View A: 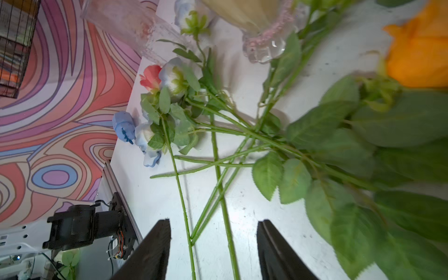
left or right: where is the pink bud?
left
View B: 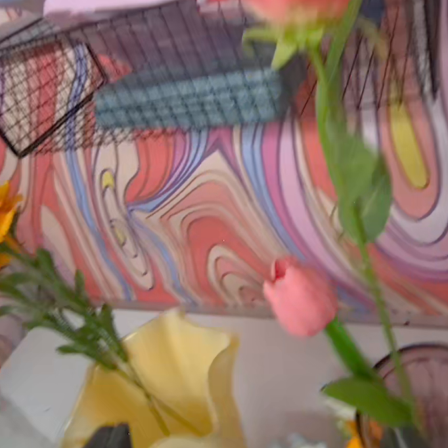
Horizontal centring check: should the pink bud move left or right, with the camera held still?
left
